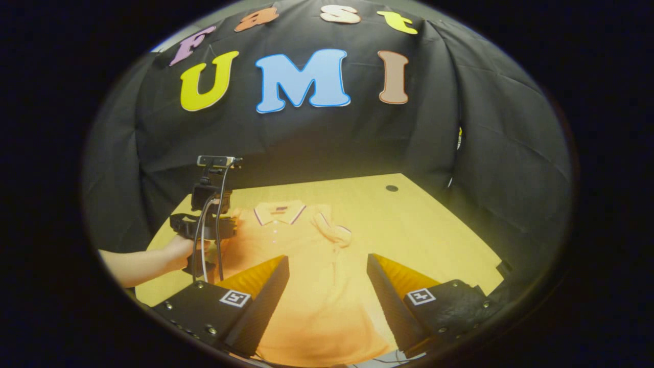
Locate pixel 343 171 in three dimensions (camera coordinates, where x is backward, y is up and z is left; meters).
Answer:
(-0.716, 0.086, -0.071)

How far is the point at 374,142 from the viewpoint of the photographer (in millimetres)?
656

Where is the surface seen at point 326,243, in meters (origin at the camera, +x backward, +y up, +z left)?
(-0.392, -0.156, 0.003)

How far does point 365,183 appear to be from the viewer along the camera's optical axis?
27.41 inches

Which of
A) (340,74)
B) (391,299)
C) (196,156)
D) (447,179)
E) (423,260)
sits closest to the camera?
(391,299)

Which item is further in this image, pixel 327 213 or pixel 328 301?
pixel 327 213

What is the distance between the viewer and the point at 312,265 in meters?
0.328

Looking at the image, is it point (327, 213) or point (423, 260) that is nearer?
point (423, 260)

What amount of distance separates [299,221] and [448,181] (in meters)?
0.788

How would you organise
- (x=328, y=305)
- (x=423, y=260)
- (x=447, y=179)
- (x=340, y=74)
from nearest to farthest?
(x=328, y=305), (x=423, y=260), (x=340, y=74), (x=447, y=179)

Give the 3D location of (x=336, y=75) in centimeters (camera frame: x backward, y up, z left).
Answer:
(-45.8, 46.3, -3.4)

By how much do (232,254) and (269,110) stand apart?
539mm

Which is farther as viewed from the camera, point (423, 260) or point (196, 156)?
point (196, 156)

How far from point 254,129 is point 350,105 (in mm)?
373

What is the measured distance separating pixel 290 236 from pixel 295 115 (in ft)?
1.521

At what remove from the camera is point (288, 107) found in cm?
50.9

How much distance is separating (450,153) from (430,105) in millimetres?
292

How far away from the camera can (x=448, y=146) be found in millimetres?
634

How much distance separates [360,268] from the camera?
1.048 feet

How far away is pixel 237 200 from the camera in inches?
22.68

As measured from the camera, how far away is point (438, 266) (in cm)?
28.8

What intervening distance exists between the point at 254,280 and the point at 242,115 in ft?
2.020

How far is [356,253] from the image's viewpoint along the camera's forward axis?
36.2 centimetres
